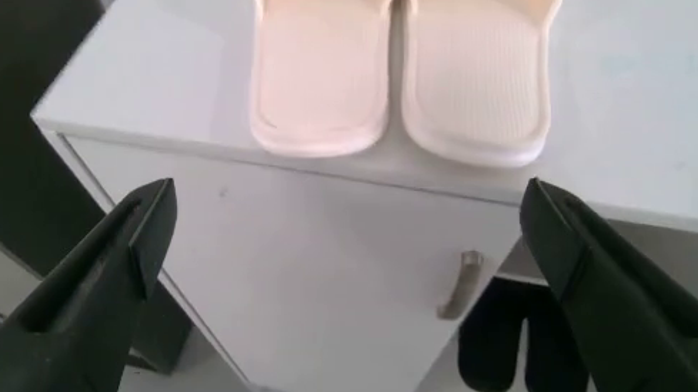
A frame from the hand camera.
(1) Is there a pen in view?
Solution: No
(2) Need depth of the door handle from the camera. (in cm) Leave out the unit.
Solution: 42.4
